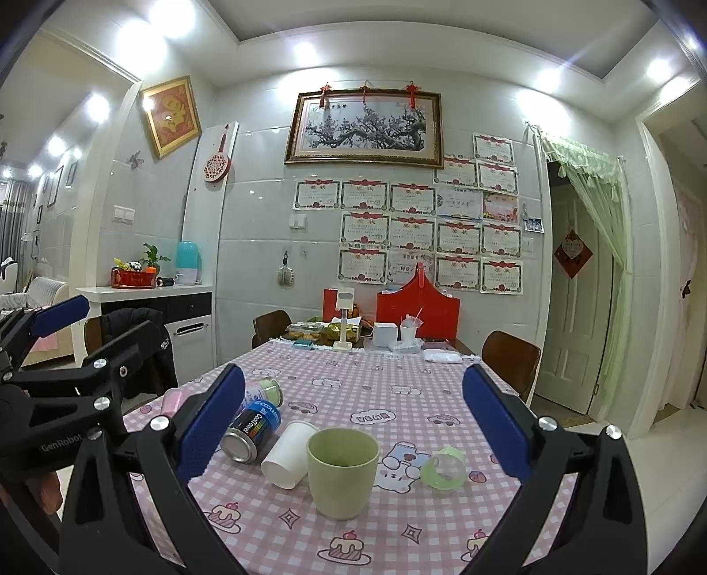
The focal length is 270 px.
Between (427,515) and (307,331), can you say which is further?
(307,331)

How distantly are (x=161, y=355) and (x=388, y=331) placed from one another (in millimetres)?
1018

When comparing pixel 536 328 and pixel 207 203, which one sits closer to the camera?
pixel 536 328

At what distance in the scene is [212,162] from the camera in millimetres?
1596

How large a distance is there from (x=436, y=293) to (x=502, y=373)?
51.5 cm

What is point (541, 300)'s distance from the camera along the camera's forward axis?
4.589 ft

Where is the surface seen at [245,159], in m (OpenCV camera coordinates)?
(-0.740, -0.900, 1.639)

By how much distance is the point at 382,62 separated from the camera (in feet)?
4.810

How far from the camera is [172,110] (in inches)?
50.52

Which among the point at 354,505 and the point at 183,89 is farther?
the point at 183,89

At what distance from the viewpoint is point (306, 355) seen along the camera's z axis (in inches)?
35.98

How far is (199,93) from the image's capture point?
1492 millimetres

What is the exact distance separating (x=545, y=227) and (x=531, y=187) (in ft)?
0.884

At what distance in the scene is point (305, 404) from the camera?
55.8 cm

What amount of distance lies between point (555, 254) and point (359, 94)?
2.139 meters

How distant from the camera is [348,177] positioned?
154.2 centimetres

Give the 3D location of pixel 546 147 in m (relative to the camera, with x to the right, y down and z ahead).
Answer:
(1.325, -0.963, 1.314)
